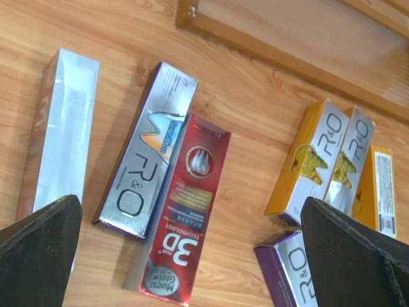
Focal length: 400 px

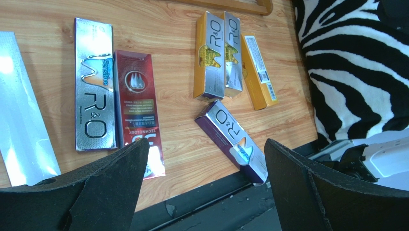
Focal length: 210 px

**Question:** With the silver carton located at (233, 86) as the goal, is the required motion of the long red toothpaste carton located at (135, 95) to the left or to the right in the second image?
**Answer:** right

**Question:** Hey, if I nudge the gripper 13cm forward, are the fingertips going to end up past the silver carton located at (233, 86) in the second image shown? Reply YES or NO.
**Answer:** NO

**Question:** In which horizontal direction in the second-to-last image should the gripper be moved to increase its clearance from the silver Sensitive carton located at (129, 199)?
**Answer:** right

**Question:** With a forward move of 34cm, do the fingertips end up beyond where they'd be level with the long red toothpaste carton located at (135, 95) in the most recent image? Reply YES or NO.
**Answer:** YES

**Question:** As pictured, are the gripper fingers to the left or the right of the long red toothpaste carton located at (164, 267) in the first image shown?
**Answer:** right

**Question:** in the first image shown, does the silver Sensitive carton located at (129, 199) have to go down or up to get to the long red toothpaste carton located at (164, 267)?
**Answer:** down

